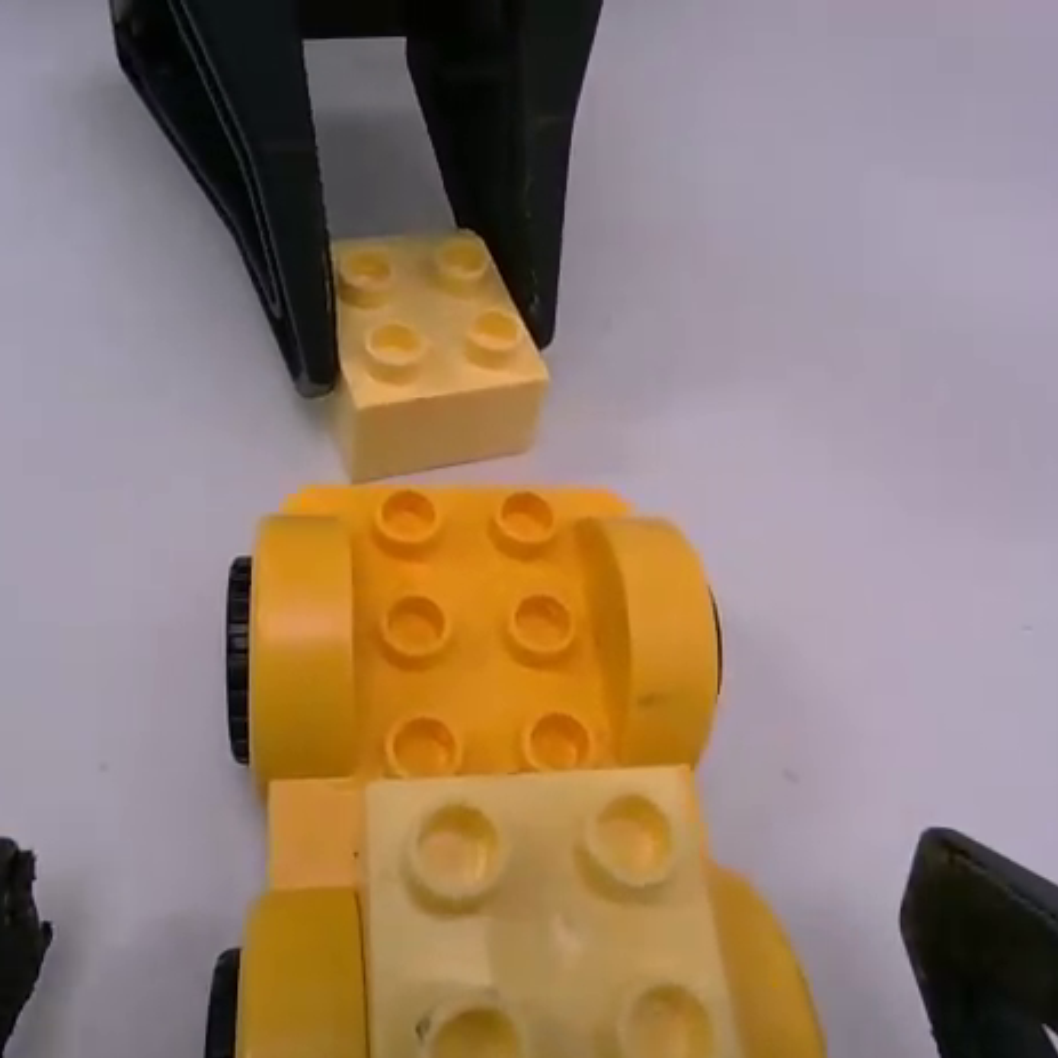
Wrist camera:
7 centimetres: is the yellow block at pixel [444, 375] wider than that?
No
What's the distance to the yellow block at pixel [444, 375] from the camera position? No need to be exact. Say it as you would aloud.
Fourteen centimetres
